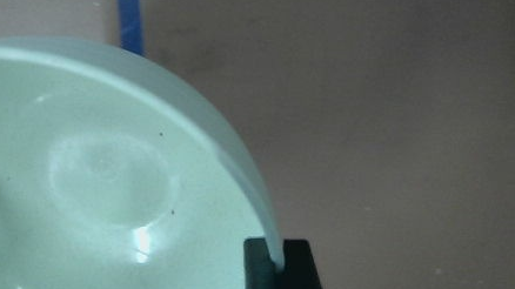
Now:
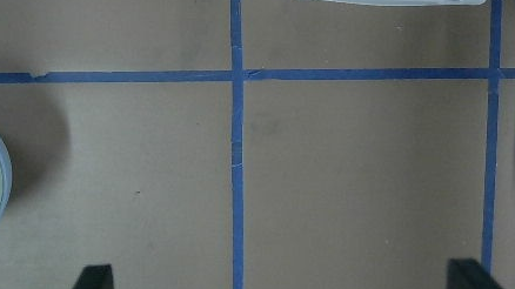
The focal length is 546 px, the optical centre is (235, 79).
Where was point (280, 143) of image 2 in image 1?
[219, 90]
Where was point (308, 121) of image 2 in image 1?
[276, 44]
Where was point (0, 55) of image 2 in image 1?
out of view
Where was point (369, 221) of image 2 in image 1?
[400, 235]
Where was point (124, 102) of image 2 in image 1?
out of view
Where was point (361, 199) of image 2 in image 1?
[385, 195]
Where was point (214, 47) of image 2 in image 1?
out of view
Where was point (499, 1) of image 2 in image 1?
out of view
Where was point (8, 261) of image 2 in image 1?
out of view
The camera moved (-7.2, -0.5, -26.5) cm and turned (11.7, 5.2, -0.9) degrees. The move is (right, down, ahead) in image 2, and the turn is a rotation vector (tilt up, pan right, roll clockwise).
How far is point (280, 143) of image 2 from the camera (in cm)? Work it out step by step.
Match in image 1: (219, 90)
Lens distortion: small
With the camera's turn undone = (219, 90) rotated by (-11.7, -5.2, 0.9) degrees = (167, 203)
Shift in x = 167 - 280 = -113 px
Pixels from centre = 167 - 235 = -68 px
Depth = (focal length · move right - pixels from centre · move ahead) / shift = (546 · (-7.2) - (-68) · (-26.5)) / (-113) = (-3931.2 - 1802) / (-113) = -5733.2 / (-113) = 50.7 cm
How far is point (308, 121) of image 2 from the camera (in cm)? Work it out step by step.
Match in image 1: (276, 44)
Lens distortion: small
With the camera's turn undone = (276, 44) rotated by (-11.7, -5.2, 0.9) degrees = (226, 156)
Shift in x = 226 - 308 = -82 px
Pixels from centre = 226 - 235 = -9 px
Depth = (focal length · move right - pixels from centre · move ahead) / shift = (546 · (-7.2) - (-9) · (-26.5)) / (-82) = (-3931.2 - 238.5) / (-82) = -4169.7 / (-82) = 50.8 cm
